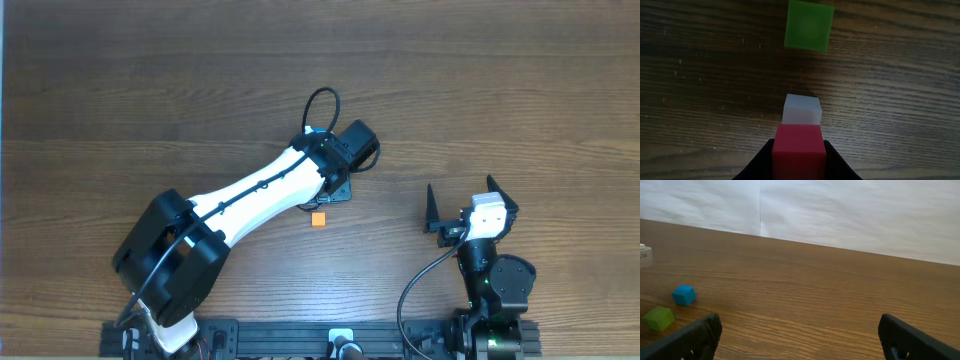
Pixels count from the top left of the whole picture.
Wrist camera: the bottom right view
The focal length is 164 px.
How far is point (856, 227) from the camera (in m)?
0.58
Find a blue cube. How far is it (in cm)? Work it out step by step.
Position in the image: (684, 294)
Edge pixels: (684, 285), (684, 305)
Apparent size = 305 - 285 = 20 px
Real size ≈ 4.0 cm
Depth = focal length · real size / apparent size = 164 · 4.0 / 20 = 32.8 cm
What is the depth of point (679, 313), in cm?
30.4
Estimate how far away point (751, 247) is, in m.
0.56
